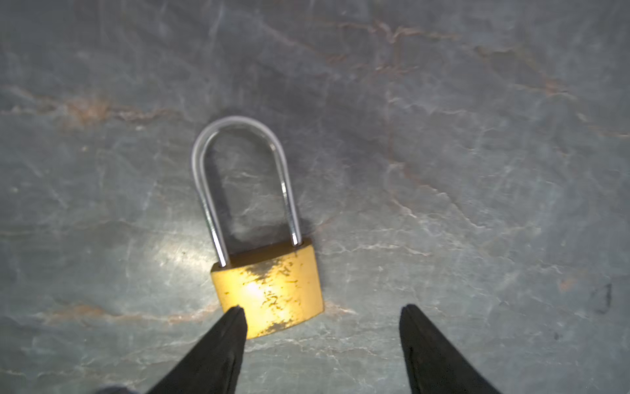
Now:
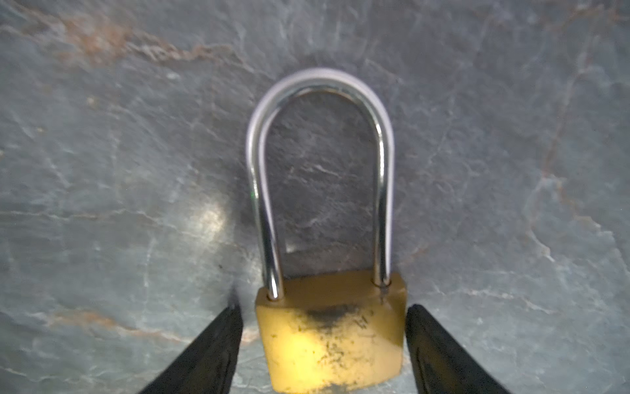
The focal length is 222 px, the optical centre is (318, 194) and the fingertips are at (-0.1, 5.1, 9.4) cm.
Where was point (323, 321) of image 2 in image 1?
[258, 274]
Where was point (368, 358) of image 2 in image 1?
[296, 299]
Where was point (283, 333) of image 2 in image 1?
[232, 289]
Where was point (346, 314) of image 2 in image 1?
[273, 266]
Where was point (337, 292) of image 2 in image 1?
[267, 254]
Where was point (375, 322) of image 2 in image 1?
[295, 270]
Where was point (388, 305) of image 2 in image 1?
[301, 257]
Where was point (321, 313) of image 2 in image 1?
[255, 268]
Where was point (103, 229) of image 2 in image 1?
[93, 236]
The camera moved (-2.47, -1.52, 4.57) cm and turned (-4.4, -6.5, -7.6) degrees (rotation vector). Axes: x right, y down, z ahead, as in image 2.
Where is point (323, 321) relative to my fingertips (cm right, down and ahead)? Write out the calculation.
Match in image 1: (258, 274)
Lens distortion: small
With the camera's turn undone = (258, 274) rotated by (4.4, 6.5, 7.6) degrees = (277, 247)
Disparity in y = 247 − 321 = -74 px
Pixels from centre = 247 − 194 = 53 px
Depth = (focal length × move down − pixels from centre × move ahead) / disparity = (222 × (-1.52) − 53 × 4.57) / (-74) = (-337.44 − 242.21) / (-74) = -579.65 / (-74) = 7.8 cm
Right of the camera ≈ 0.2 cm
Down from the camera ≈ 4.2 cm
Offset = (right, down, depth) − fingertips = (0.2, 4.2, 7.8) − (-0.1, 5.1, 9.4) = (0.3, -0.9, -1.6) cm
If I closed now, would that point be between the fingertips? maybe
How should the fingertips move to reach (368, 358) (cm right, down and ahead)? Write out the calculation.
Match in image 1: (296, 299)
Lens distortion: small
With the camera's turn undone = (296, 299) rotated by (4.4, 6.5, 7.6) degrees = (309, 276)
Disparity in y = 276 − 358 = -82 px
Pixels from centre = 276 − 194 = 82 px
Depth = (focal length × move down − pixels from centre × move ahead) / disparity = (222 × (-1.52) − 82 × 4.57) / (-82) = (-337.44 − 374.74) / (-82) = -712.18 / (-82) = 8.7 cm
Right of the camera ≈ 1.9 cm
Down from the camera ≈ 6.0 cm
Offset = (right, down, depth) − fingertips = (1.9, 6.0, 8.7) − (-0.1, 5.1, 9.4) = (2.0, 0.9, -0.7) cm
If I closed now, would that point be between the fingertips? maybe
